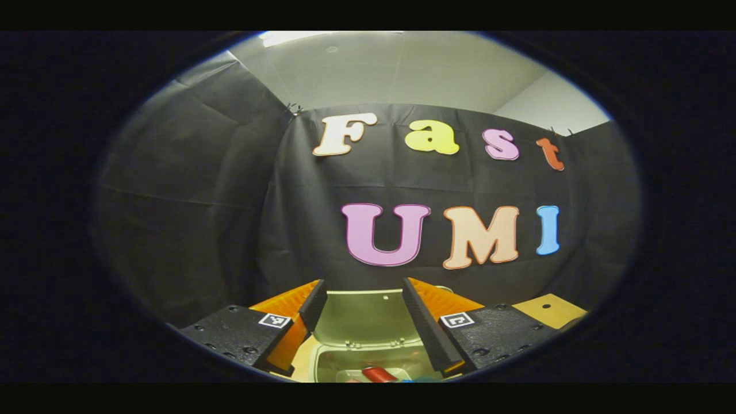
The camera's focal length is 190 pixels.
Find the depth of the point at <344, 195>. I'd say 0.704 m.
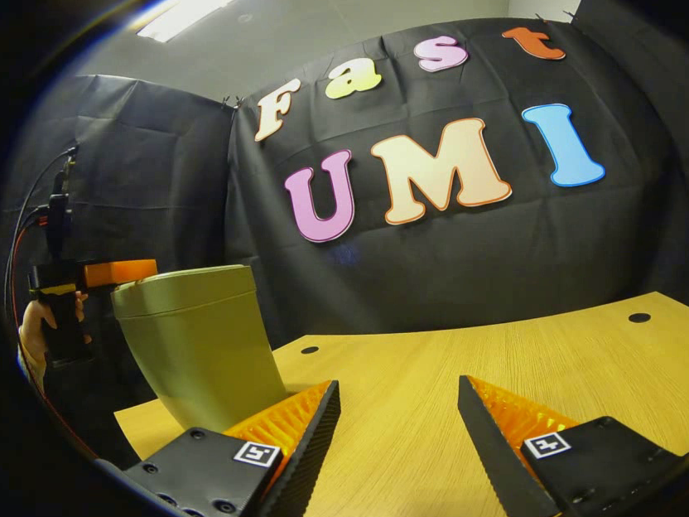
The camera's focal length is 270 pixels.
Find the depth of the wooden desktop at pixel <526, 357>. I'd say 0.380 m.
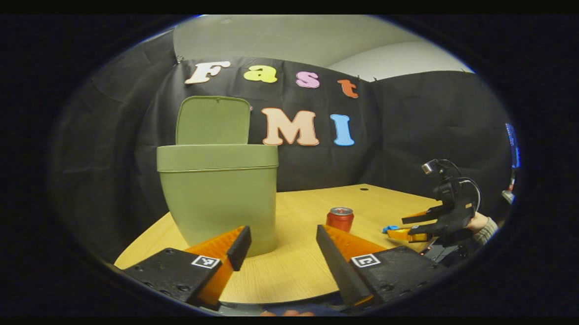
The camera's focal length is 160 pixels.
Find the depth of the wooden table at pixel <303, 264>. I'd say 0.247 m.
